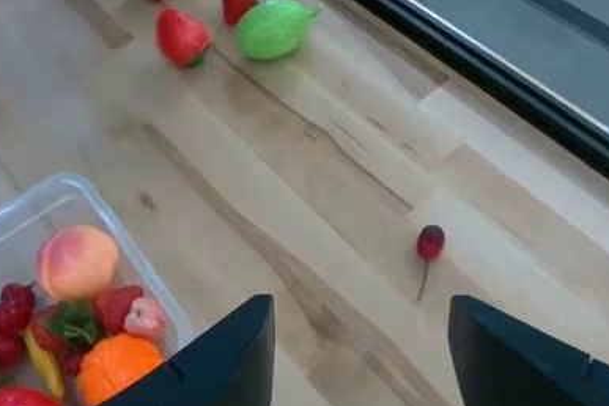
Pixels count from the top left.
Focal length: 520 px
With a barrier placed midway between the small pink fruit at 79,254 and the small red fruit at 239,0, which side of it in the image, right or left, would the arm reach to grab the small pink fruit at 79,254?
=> Left
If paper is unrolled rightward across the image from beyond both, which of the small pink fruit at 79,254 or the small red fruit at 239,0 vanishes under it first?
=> The small pink fruit
